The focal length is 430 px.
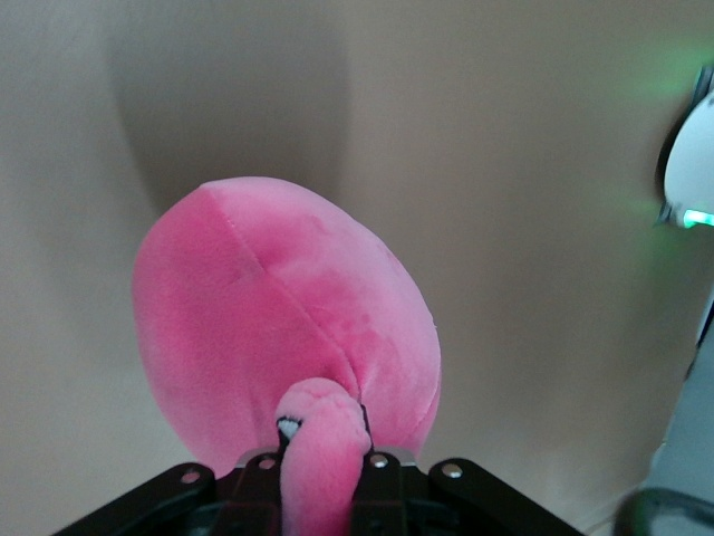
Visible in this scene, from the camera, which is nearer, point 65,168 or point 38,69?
point 38,69

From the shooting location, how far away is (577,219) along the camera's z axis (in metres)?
0.496

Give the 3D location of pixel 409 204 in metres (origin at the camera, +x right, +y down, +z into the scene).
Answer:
(0.046, -0.059, 0.392)

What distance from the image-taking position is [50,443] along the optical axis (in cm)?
33.8

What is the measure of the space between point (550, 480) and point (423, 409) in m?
0.721

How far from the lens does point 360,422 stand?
124 millimetres

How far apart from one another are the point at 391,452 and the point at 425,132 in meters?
0.302

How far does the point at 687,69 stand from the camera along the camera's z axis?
475 millimetres

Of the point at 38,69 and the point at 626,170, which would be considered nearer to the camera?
the point at 38,69

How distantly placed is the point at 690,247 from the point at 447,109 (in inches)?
19.49

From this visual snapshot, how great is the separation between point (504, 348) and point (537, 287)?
0.283 ft

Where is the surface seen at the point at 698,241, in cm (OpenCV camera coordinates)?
(50.2, -4.1, 63.3)

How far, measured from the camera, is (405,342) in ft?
0.534

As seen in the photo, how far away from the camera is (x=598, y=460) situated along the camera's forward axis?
0.789 meters

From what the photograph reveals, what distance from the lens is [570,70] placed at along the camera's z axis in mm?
408

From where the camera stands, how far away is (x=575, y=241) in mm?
512

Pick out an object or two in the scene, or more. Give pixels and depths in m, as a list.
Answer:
- stalk (324,447): 0.110 m

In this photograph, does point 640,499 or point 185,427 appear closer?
point 185,427
